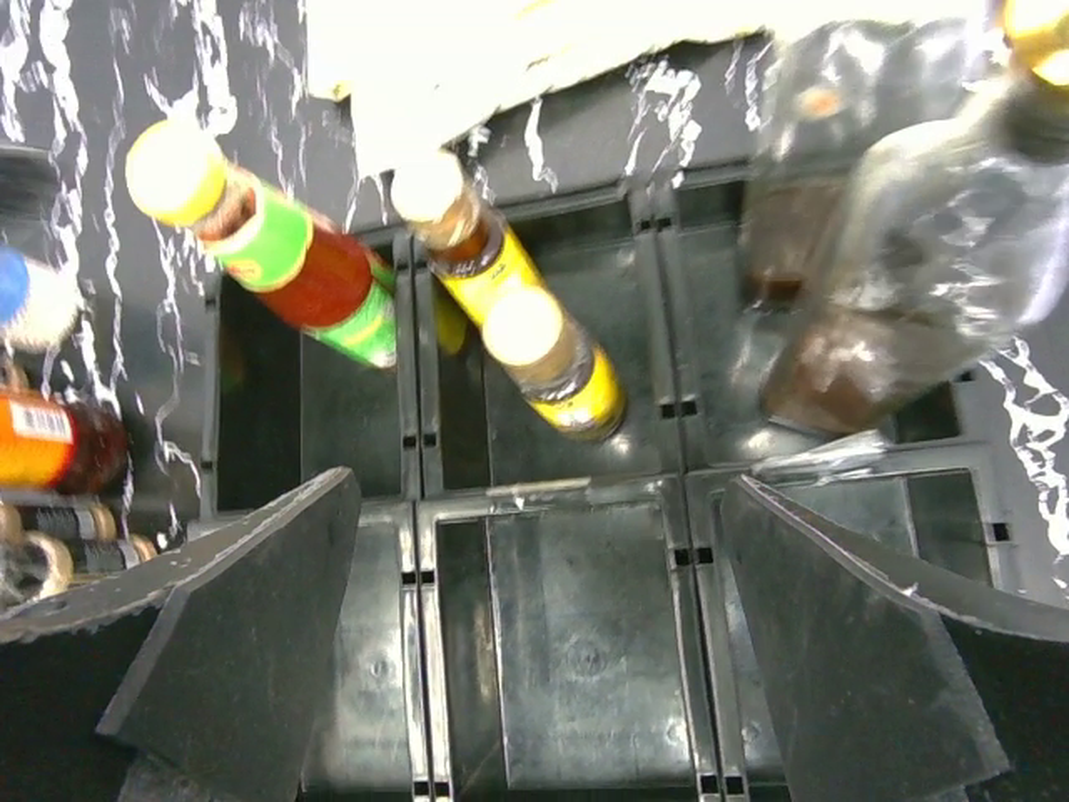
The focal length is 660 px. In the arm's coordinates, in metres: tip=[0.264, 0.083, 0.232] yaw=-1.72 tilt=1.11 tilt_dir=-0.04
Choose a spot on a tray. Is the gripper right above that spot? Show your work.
Tray: at (565, 689)
Spot straight below the gripper: (629, 530)
Gap right in the picture ≈ -0.037 m
Gap up in the picture ≈ -0.081 m
Picture right, in the arm's axes = (cos(yaw), sin(yaw)) = (cos(-1.72), sin(-1.72)) = (-0.149, -0.989)
Picture up, in the arm's axes = (-sin(yaw), cos(yaw)) = (0.989, -0.149)
Move = gap right × picture right + gap up × picture up = -0.037 × (-0.149, -0.989) + (-0.081) × (0.989, -0.149) = (-0.075, 0.049) m
Goal = tip + move = (0.264, 0.083) + (-0.075, 0.049) = (0.189, 0.132) m
Distance to move = √((-0.075)² + 0.049²) = 0.090 m
Lined up (within 0.02 m)? 0.090 ≥ 0.02, so no
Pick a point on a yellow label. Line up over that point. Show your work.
Yellow label: at (513, 271)
Spot straight below the gripper: (629, 530)
Gap right in the picture ≈ -0.041 m
Gap up in the picture ≈ 0.118 m
Picture right, in the arm's axes = (cos(yaw), sin(yaw)) = (cos(-1.72), sin(-1.72)) = (-0.149, -0.989)
Picture up, in the arm's axes = (-sin(yaw), cos(yaw)) = (0.989, -0.149)
Move = gap right × picture right + gap up × picture up = -0.041 × (-0.149, -0.989) + 0.118 × (0.989, -0.149) = (0.123, 0.023) m
Goal = tip + move = (0.264, 0.083) + (0.123, 0.023) = (0.387, 0.106) m
Distance to move = √(0.123² + 0.023²) = 0.125 m
Lined up before moving (within 0.02 m)? 0.125 ≥ 0.02, so no
